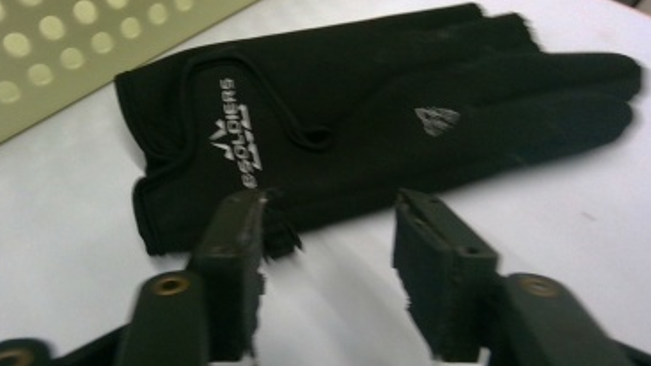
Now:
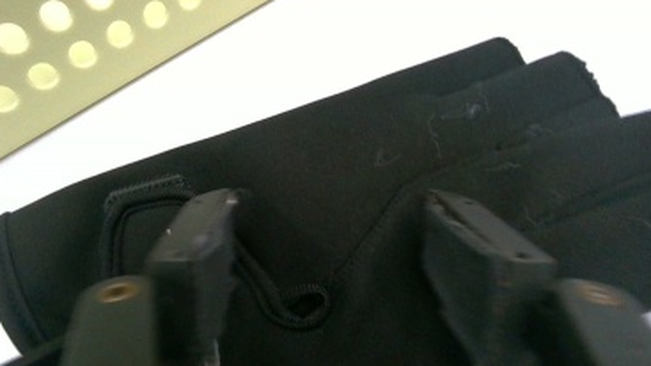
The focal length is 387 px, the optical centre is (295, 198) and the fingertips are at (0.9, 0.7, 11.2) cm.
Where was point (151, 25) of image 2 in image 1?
[155, 21]
